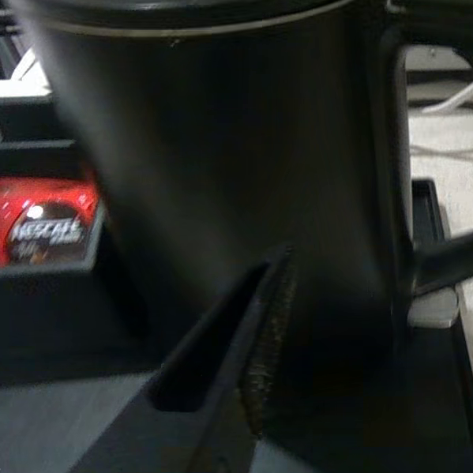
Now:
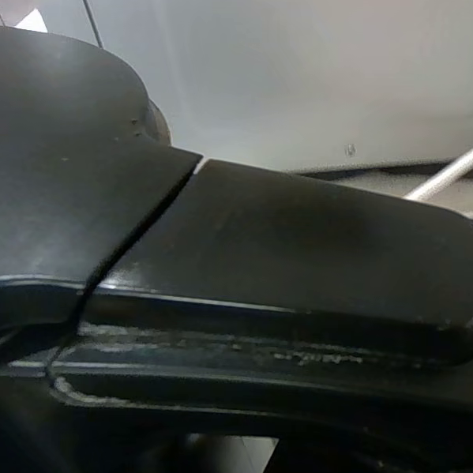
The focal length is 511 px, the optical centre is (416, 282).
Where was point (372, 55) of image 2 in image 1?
out of view
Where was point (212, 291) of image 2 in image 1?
out of view
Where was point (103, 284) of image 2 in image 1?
out of view
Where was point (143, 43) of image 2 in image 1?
out of view
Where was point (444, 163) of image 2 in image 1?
out of view
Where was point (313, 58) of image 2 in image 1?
out of view
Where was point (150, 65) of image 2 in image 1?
out of view
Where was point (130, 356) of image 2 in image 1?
out of view
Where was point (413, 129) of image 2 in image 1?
out of view
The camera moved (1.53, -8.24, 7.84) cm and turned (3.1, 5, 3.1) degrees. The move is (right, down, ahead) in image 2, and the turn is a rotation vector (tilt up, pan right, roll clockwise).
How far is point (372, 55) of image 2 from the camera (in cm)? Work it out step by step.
Same point in image 1: out of view, so can't triangulate
Estimated depth ≈ 35.5 cm
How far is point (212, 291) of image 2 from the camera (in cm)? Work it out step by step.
Same point in image 1: out of view, so can't triangulate
Estimated depth ≈ 5.7 cm
